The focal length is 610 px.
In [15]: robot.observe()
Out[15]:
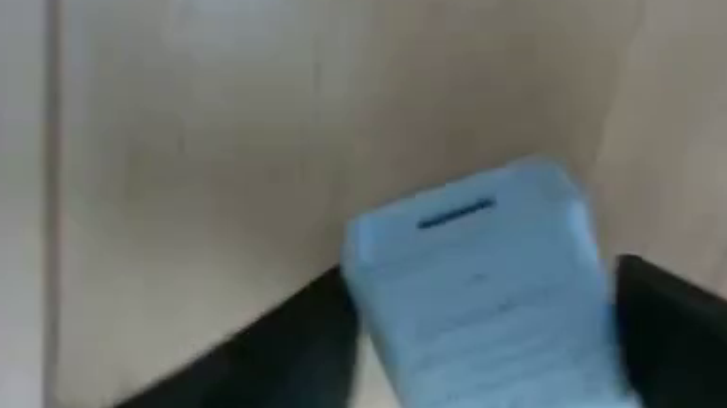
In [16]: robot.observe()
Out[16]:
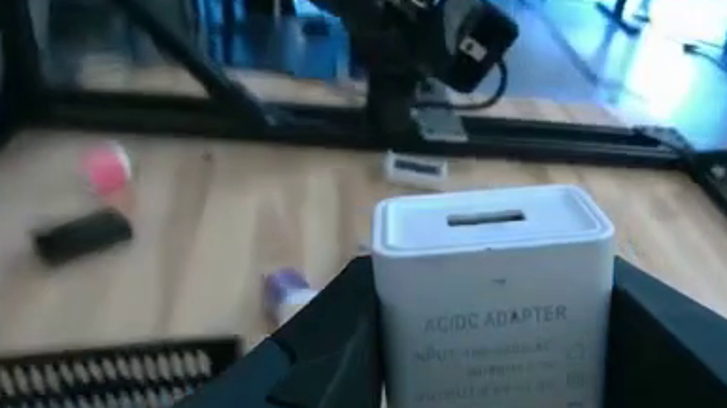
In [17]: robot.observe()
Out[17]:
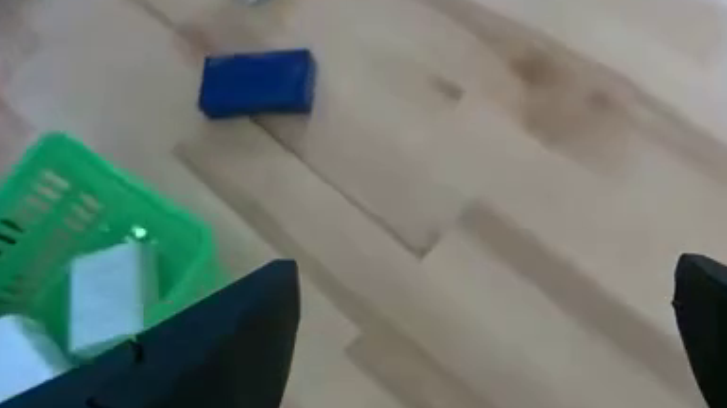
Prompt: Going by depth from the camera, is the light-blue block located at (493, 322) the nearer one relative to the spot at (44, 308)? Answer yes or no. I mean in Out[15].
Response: Yes.

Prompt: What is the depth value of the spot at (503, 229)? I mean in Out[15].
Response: Roughly 8.4 cm.

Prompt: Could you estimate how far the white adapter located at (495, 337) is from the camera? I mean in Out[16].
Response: Roughly 8.8 cm.

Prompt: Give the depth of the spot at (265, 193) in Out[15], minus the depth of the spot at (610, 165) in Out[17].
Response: -19.7 cm.

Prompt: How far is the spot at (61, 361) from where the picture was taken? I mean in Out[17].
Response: Roughly 30.7 cm.

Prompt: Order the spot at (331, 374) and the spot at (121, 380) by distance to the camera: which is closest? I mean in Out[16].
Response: The spot at (331, 374).

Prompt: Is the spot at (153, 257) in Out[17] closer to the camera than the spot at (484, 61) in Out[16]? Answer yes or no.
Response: Yes.

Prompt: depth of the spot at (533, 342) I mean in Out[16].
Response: Roughly 8.8 cm.

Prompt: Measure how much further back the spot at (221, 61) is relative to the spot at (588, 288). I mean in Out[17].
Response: Roughly 7.9 cm.

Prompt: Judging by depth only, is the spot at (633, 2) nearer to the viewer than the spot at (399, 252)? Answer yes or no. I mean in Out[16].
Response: No.

